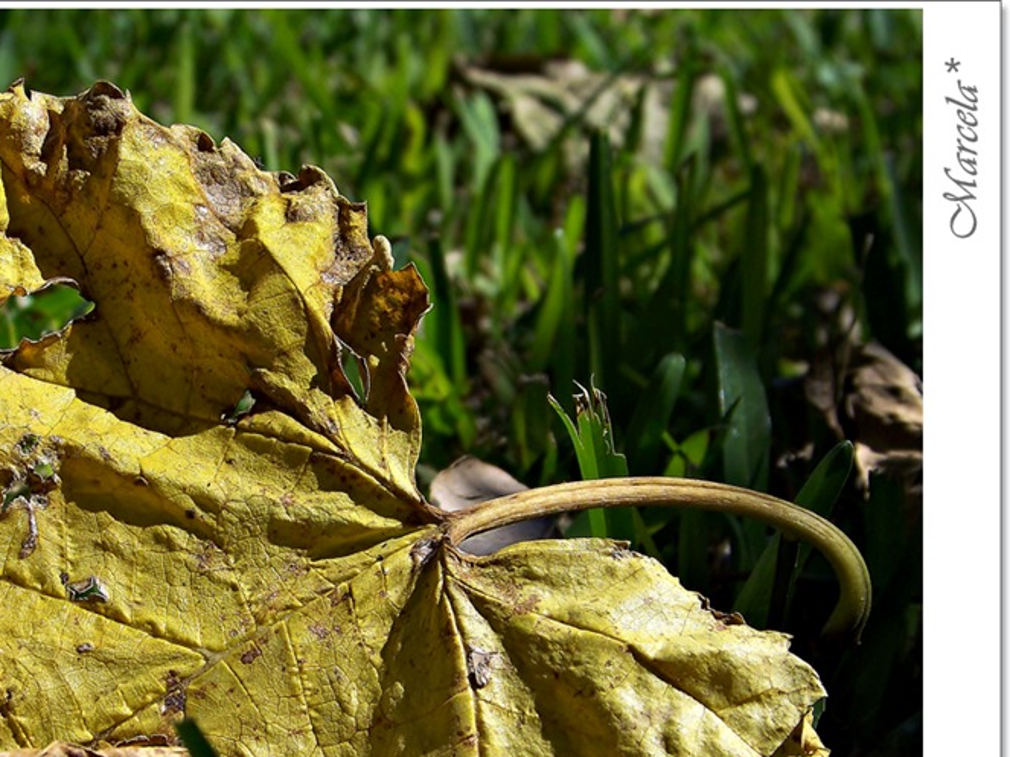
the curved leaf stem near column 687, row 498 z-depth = 0.26 metres
